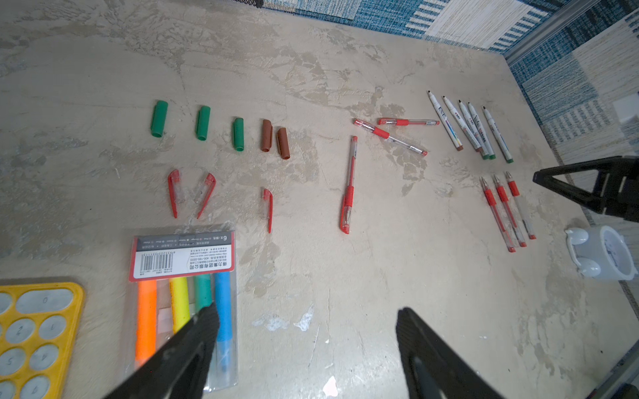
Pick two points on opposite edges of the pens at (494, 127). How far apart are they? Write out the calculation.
Actual span ≈ 13.4 cm
Endpoints: (484, 106), (511, 162)
Span in pixels = √((511 − 484)² + (162 − 106)²) = 62 px
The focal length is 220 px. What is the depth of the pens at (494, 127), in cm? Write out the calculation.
Distance from the camera = focal length × actual span ÷ span in pixels = 220 × 13.4 ÷ 62 = 47.5 cm
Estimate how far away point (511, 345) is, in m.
0.341
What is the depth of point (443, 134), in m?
0.442
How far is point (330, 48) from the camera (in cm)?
41.0
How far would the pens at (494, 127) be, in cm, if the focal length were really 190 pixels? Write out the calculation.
Distance from the camera = focal length × actual span ÷ span in pixels = 190 × 13.4 ÷ 62 = 41.1 cm
